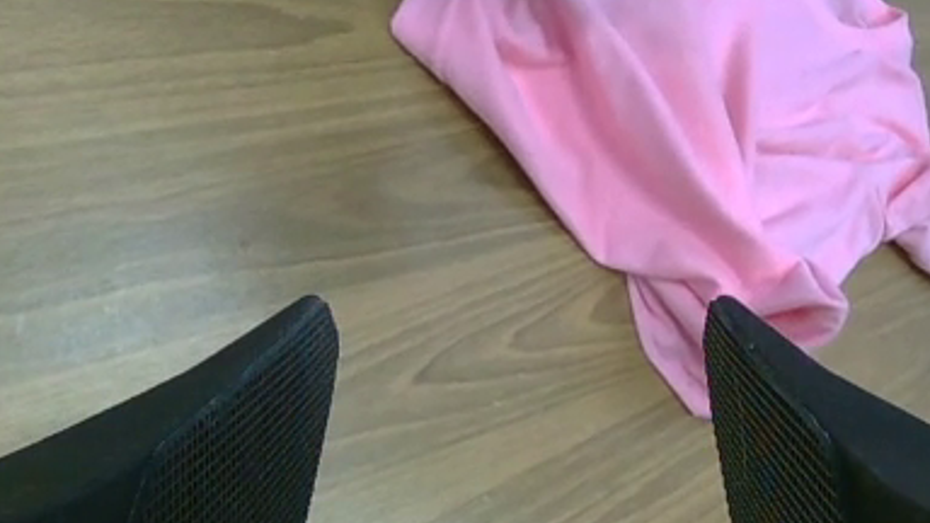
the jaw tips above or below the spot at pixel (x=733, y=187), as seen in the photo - below
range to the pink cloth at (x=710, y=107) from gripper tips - 33.3 centimetres
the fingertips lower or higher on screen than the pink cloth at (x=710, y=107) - lower
